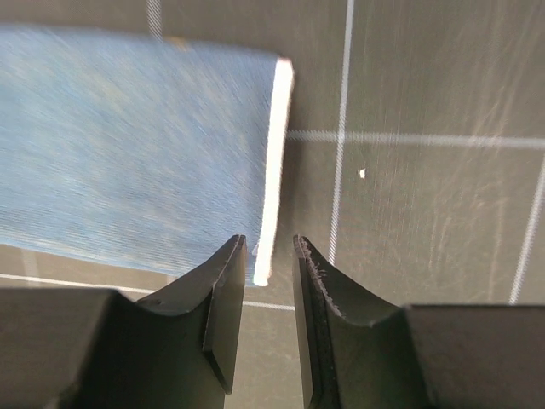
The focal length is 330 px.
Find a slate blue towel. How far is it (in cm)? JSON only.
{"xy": [142, 142], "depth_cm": 19.9}
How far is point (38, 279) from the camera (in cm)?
24.1
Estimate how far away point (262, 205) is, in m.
0.185
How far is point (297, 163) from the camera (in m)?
0.188
